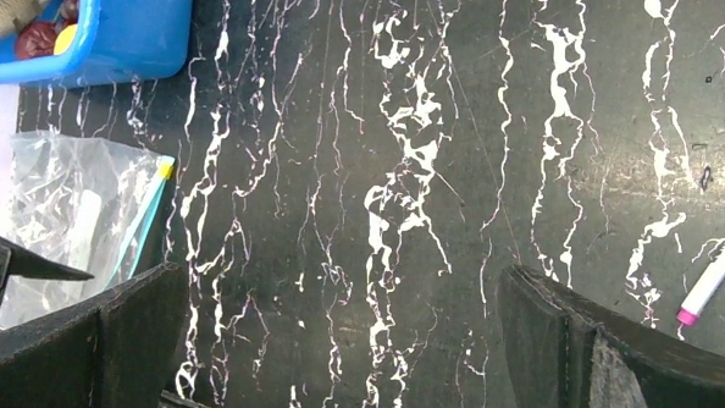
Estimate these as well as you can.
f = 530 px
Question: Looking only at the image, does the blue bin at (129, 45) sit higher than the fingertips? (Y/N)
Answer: Y.

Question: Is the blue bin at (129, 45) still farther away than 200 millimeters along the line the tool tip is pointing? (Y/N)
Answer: Y

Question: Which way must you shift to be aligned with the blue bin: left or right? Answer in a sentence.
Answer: I'm going with left.

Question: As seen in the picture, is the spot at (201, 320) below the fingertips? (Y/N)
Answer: Y.

